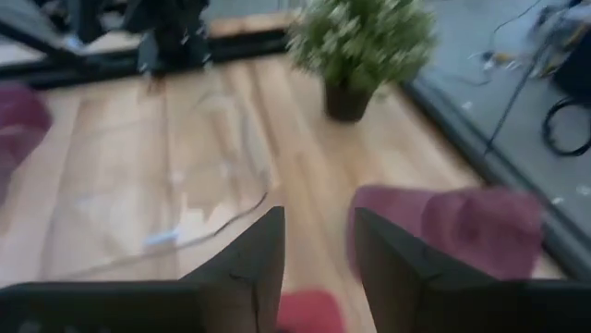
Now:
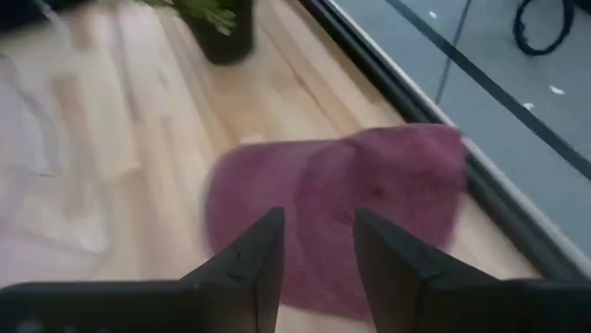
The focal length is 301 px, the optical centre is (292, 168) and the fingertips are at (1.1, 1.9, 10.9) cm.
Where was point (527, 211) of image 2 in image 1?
[588, 266]
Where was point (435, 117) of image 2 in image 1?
[513, 189]
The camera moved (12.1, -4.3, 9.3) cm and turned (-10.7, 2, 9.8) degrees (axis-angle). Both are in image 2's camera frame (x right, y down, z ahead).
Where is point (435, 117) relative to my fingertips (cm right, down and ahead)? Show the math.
Same point in image 1: (513, 189)
Lens distortion: small
Corrected for the turn = (513, 189) rotated by (10.7, -2, -9.8) degrees = (496, 96)
Parallax in x = 496 - 435 = 61 px
Pixels from centre = 496 - 292 = 204 px
Depth = (focal length · move right - pixels from centre · move ahead) / parallax = (301 · 12.1 - 204 · 9.3) / 61 = (3642.1 - 1897.2) / 61 = 1744.9 / 61 = 28.6 cm
Right of the camera = (x - centre x) · depth / focal length = (435 - 292) · 28.6 / 301 = 13.6 cm
Down from the camera = (y - centre y) · depth / focal length = (117 - 168) · 28.6 / 301 = -4.8 cm
Offset = (right, down, depth) - fingertips = (13.6, -4.8, 28.6) - (1.1, 1.9, 10.9) = (12.5, -6.7, 17.7) cm
If I closed now, would that point be between the fingertips? no
